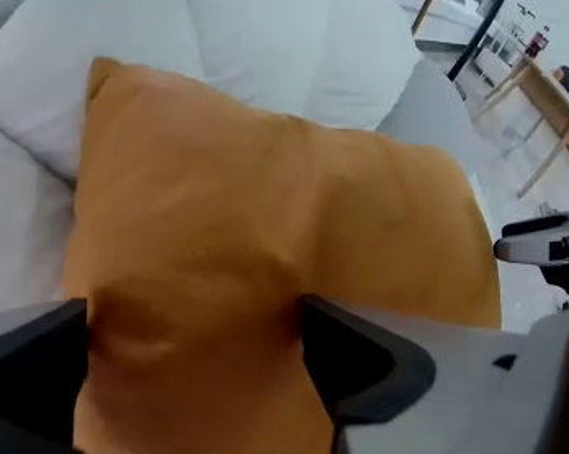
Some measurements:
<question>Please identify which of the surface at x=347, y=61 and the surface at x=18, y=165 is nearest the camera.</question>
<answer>surface at x=18, y=165</answer>
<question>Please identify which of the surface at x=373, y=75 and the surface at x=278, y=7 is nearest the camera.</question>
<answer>surface at x=278, y=7</answer>
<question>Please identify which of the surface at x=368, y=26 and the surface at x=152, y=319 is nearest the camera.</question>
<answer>surface at x=152, y=319</answer>
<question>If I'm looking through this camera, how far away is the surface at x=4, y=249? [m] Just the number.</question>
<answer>0.094</answer>
